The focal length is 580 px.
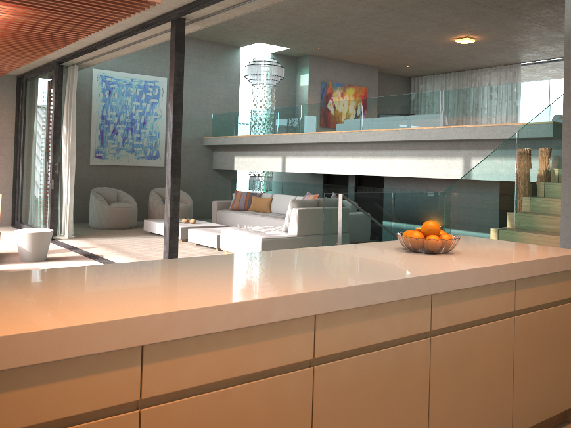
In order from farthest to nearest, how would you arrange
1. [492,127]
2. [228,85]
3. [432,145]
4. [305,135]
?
[228,85]
[305,135]
[432,145]
[492,127]

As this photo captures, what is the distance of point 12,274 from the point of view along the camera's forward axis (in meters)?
2.06

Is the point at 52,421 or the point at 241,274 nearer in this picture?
the point at 52,421

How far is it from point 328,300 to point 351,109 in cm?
856

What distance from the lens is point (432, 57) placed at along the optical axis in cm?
1494

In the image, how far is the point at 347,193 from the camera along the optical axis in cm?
788

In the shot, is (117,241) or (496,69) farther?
(496,69)

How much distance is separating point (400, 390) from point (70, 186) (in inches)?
339

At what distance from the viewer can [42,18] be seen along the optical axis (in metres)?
5.84

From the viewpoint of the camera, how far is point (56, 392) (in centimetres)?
146

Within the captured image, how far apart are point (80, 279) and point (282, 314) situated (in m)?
0.71

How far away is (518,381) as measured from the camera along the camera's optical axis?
2795 millimetres

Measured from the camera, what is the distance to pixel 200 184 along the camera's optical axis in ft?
45.8

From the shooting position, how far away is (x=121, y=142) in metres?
12.6

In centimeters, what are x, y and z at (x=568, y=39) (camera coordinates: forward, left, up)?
(441, -220, 136)

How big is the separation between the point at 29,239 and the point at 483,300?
6.43m

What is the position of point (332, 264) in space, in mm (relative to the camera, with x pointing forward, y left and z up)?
(2462, -195, -211)

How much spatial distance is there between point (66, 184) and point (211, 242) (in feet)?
9.74

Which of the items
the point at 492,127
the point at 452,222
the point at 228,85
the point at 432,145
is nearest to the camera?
the point at 452,222

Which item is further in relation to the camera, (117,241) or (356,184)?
(356,184)

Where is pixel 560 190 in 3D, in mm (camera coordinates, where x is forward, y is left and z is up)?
(6796, -3208, 283)

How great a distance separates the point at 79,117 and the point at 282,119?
14.0 ft

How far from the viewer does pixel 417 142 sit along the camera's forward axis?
362 inches
